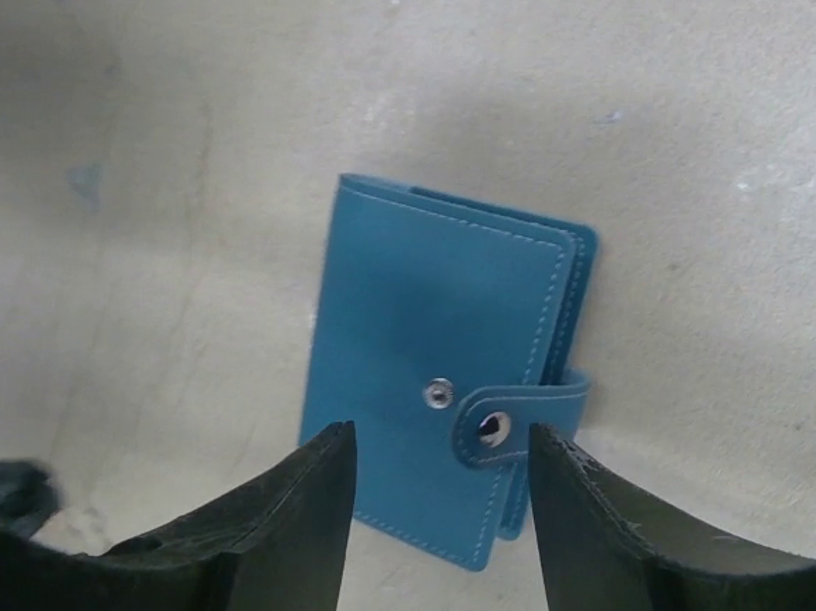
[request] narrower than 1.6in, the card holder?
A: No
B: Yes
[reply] A
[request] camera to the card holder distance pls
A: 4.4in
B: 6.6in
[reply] B
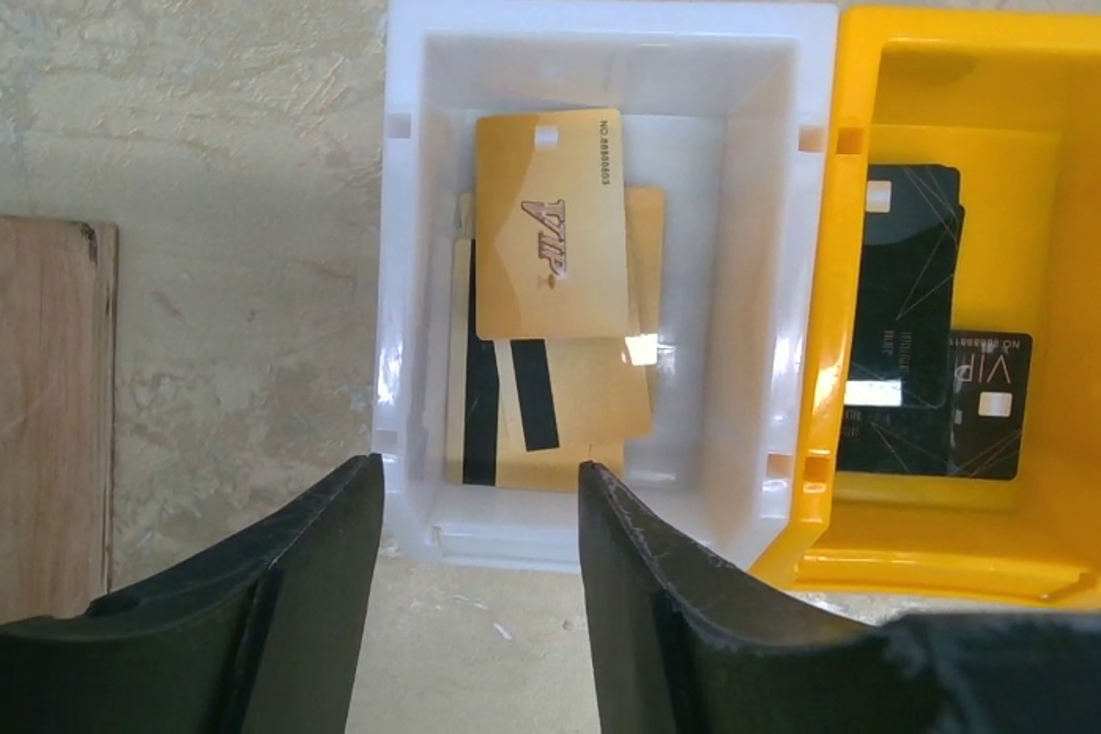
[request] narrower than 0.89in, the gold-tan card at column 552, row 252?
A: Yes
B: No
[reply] B
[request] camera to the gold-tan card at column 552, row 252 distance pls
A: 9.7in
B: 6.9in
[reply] A
